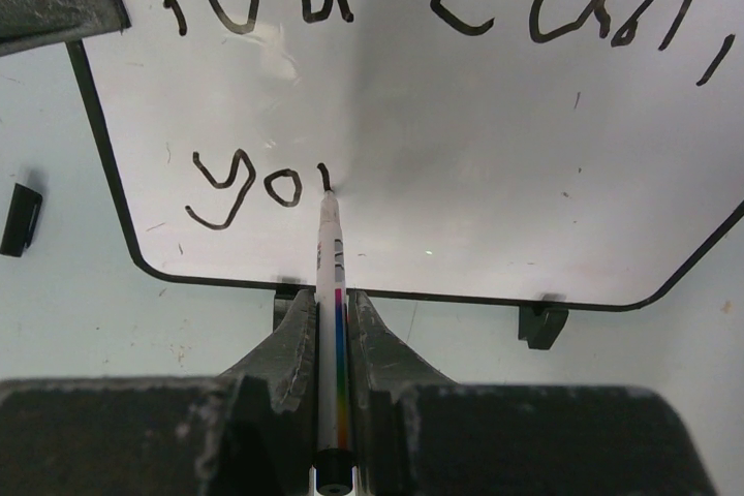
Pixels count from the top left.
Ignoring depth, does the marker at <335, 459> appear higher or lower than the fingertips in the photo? lower
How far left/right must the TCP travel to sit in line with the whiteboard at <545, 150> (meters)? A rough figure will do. right: 0.09 m
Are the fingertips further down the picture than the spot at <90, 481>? no
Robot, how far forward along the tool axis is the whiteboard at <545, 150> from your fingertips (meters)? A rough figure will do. 0.07 m
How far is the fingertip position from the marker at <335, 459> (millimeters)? 67 mm
